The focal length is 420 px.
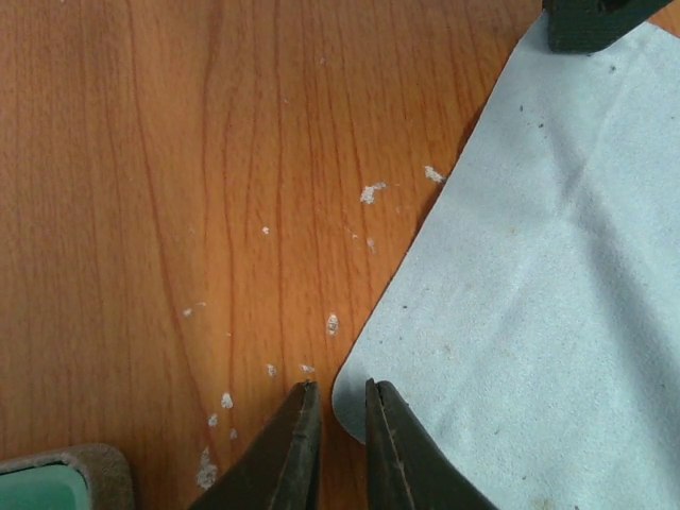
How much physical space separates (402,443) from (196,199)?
81 millimetres

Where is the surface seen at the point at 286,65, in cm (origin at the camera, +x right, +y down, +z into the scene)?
(-1.4, -5.5, 11.9)

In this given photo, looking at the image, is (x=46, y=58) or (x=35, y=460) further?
(x=46, y=58)

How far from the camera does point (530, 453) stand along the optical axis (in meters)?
0.09

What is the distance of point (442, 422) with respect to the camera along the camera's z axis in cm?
9.7

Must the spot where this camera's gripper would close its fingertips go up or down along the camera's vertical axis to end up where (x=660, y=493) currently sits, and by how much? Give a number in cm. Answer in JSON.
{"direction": "down", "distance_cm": 1.7}

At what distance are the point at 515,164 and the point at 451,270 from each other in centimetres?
3.4

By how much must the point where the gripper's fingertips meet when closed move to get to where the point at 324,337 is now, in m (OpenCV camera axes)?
(-0.004, -0.015, 0.007)

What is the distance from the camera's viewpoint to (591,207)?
105 mm

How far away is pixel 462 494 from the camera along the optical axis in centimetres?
5.3

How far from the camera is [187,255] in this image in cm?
10.9

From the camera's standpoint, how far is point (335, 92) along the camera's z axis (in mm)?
116

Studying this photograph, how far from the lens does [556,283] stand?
0.10 meters

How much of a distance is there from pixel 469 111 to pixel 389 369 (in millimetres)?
72

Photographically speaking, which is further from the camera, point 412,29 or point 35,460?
point 412,29

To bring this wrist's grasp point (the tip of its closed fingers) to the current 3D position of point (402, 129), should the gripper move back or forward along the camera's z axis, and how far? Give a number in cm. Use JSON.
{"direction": "forward", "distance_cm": 1.8}

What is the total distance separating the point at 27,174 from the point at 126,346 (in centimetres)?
5.9

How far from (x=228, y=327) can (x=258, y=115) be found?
5.9cm

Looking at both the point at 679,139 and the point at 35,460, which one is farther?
the point at 679,139

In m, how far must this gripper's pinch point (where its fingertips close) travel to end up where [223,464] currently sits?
0.03

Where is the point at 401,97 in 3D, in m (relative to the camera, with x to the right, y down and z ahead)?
(0.018, -0.044, 0.115)

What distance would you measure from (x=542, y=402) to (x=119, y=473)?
97 millimetres

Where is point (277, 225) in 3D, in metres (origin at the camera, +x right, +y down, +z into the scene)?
(-0.015, -0.008, 0.109)

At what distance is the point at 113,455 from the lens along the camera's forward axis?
9.3 cm

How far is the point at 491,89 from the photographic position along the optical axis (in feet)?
0.37
